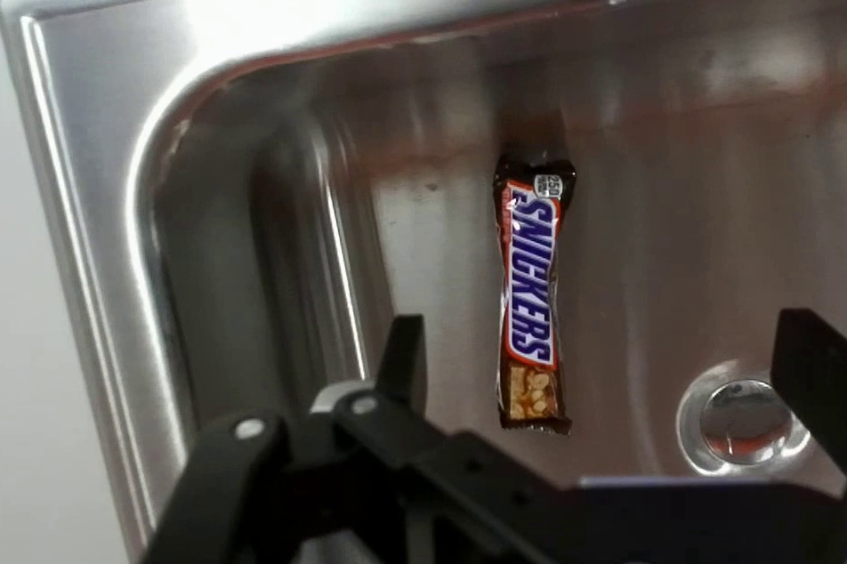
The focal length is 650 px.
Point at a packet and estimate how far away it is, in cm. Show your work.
Location: (532, 280)
Edges: (529, 428), (535, 165)
Size in the image = sqrt((535 - 529)^2 + (428 - 165)^2) = 263 px
Physical size ≈ 12.4 cm
Depth = focal length * physical size / size in the image = 650 * 12.4 / 263 = 30.6 cm
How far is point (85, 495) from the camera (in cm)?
35.5
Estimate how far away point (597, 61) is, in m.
0.291
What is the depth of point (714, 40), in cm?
28.5
